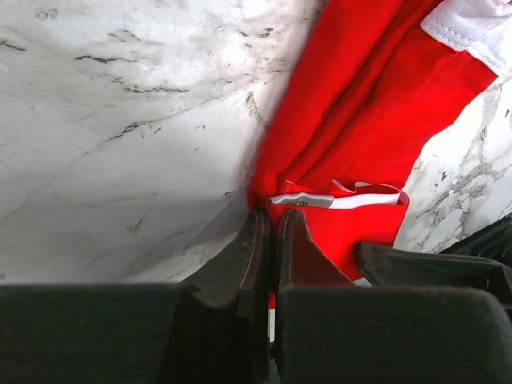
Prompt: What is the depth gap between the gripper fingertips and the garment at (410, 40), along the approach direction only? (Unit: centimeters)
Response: 4.5

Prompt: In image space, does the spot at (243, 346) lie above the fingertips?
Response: no

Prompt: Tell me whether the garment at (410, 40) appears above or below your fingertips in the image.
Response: above

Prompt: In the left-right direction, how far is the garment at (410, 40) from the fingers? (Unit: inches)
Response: right: 2.0

